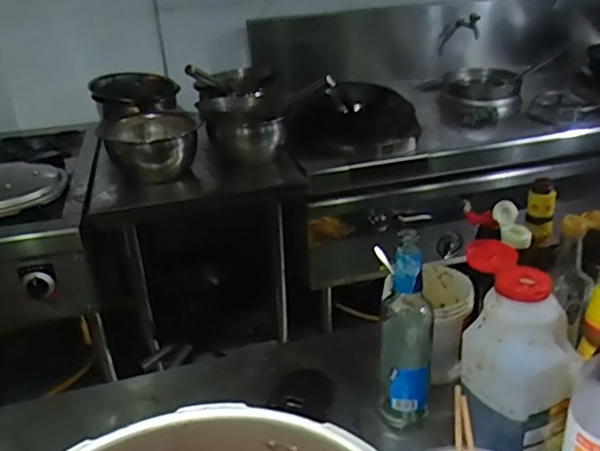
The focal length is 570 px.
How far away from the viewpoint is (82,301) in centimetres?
143.3

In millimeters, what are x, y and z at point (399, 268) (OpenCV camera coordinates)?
(116, 50, 658)

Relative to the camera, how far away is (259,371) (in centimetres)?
83.4

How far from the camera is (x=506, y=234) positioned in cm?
70.6

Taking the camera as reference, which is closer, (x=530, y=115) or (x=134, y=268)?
(x=134, y=268)

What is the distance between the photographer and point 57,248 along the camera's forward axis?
1.345 meters

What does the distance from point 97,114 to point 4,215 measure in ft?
2.352

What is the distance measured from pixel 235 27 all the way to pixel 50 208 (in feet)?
3.401

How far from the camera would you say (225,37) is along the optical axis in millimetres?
2101

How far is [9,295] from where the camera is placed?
1.391 metres

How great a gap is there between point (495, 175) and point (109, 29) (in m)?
1.368

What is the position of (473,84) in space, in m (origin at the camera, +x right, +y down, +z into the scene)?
(0.669, -0.543, 2.184)

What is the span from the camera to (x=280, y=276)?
5.782 feet

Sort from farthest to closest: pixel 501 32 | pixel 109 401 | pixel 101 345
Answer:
pixel 501 32
pixel 101 345
pixel 109 401

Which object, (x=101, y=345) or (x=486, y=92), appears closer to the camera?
(x=101, y=345)

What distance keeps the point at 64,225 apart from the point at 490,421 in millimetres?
1089

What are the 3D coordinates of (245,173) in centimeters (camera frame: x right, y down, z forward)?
(-15.8, -15.1, 165.4)

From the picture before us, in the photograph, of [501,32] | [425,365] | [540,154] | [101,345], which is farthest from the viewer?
[501,32]

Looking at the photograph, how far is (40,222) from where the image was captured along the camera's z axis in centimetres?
137.0

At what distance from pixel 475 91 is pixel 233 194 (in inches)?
43.10

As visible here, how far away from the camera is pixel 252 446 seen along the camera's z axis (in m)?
0.499

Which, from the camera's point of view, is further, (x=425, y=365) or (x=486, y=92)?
(x=486, y=92)

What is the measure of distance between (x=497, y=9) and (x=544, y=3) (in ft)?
0.791
